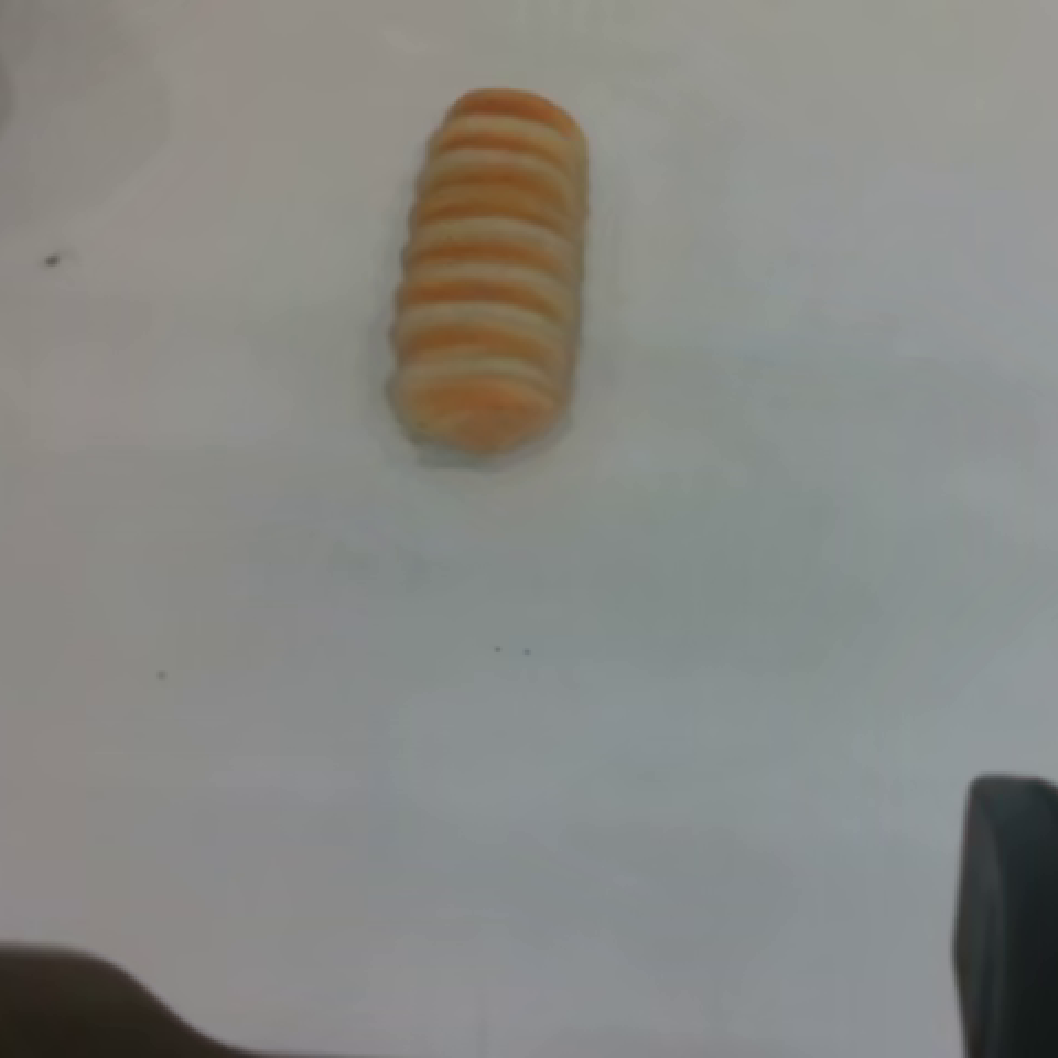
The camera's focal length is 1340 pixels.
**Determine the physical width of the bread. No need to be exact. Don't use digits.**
six centimetres

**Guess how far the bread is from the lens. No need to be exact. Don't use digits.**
forty-five centimetres

